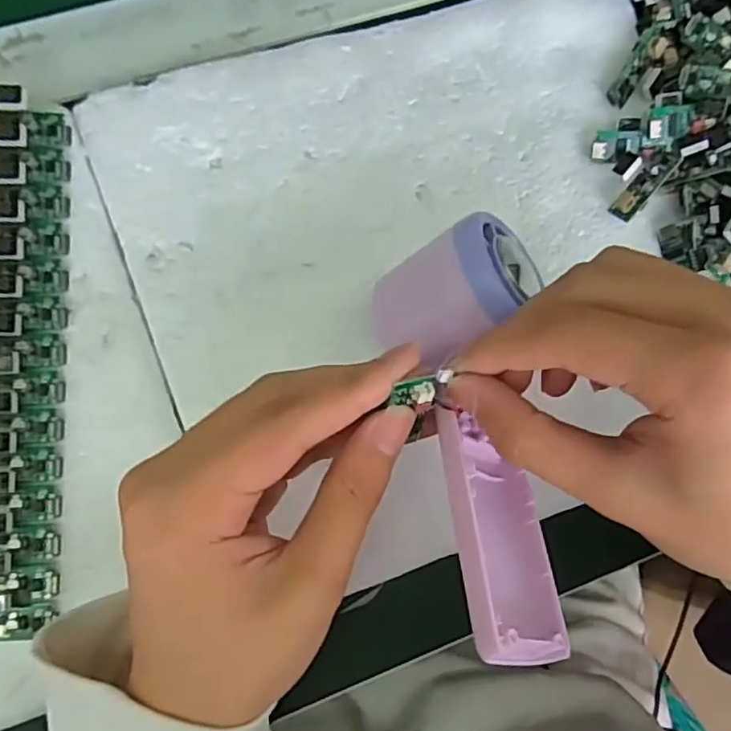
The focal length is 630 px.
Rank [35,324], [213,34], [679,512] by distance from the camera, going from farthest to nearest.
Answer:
[213,34], [35,324], [679,512]

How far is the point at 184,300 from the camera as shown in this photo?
11.89 inches

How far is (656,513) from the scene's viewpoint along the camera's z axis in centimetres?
17.5

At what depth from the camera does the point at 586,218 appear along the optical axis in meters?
0.303

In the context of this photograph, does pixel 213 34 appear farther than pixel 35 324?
Yes

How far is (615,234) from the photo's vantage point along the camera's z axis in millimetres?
301

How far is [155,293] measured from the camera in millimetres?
305

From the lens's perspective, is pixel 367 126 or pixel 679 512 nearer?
pixel 679 512

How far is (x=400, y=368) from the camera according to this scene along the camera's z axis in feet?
0.662

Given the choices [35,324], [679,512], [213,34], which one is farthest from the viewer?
[213,34]

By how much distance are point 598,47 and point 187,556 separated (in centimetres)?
30.0

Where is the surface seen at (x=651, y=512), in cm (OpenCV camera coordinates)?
(8.7, 4.4, 17.5)

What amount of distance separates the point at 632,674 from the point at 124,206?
16.96 inches

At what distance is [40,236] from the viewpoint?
0.301 m

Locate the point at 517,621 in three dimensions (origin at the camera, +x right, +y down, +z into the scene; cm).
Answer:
(5.1, 8.5, 19.7)

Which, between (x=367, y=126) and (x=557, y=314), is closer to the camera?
(x=557, y=314)

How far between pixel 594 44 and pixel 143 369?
267 millimetres

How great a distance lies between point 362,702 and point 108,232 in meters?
0.273

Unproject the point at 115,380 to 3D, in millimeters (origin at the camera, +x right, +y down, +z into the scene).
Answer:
(-104, 8, 299)

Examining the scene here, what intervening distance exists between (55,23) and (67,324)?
5.75 inches

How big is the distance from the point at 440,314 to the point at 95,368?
15.7 cm

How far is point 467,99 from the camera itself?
31.6cm

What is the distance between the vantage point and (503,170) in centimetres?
30.8
